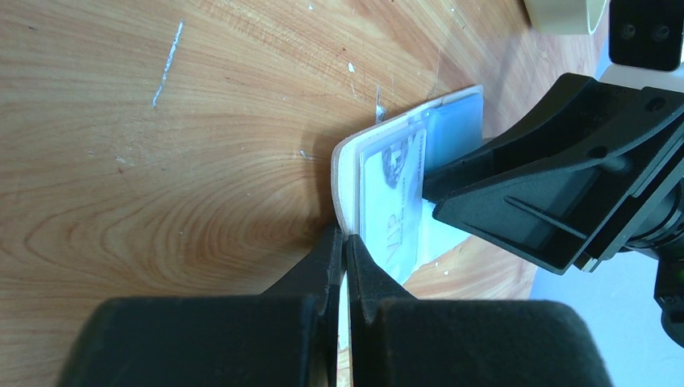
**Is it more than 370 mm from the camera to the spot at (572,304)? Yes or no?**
yes

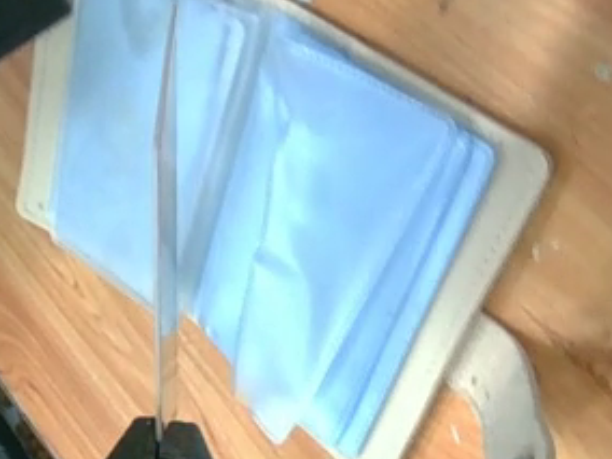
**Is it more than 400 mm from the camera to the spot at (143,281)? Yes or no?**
no

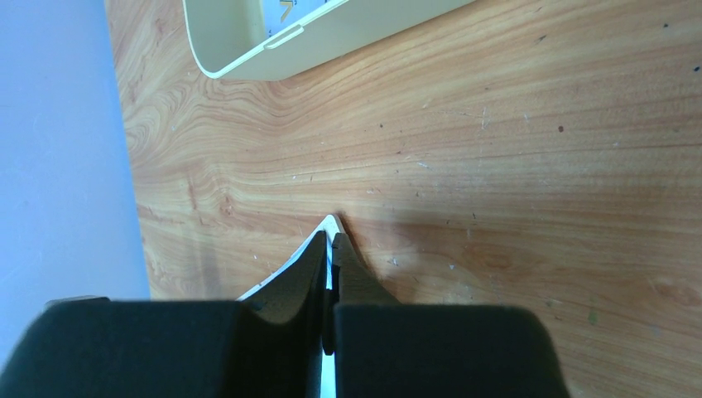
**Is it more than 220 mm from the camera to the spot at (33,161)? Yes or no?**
yes

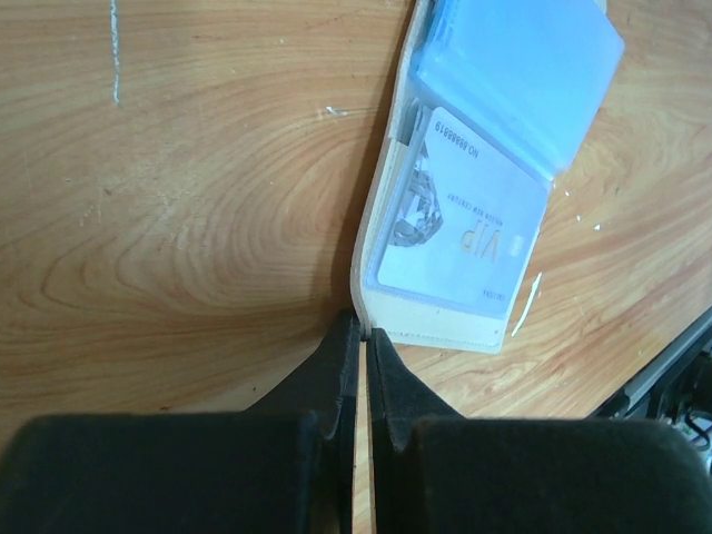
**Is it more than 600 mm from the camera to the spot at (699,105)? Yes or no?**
no

